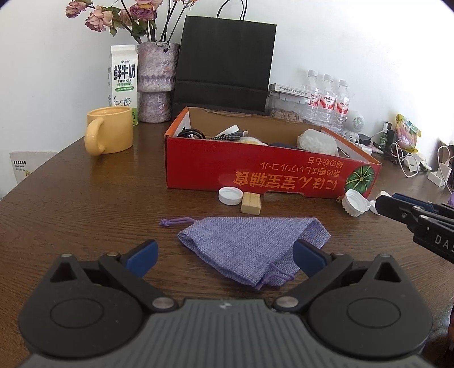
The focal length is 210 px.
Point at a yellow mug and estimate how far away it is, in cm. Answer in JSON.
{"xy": [109, 125], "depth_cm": 32.6}
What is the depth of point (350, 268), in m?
0.08
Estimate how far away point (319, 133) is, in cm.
34.6
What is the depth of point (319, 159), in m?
0.26
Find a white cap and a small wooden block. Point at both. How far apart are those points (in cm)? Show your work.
White cap: pixel (230, 196), depth ≈ 25.7 cm
Small wooden block: pixel (251, 199), depth ≈ 25.0 cm
Offset in the image plane ≈ 2.5 cm
Depth offset = 25.7 − 25.0 = 0.7 cm
Total distance = √(offset in the image plane² + depth offset²) = √(2.5² + 0.7²) = 2.6 cm
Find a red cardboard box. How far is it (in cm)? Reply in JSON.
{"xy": [196, 164], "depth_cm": 25.6}
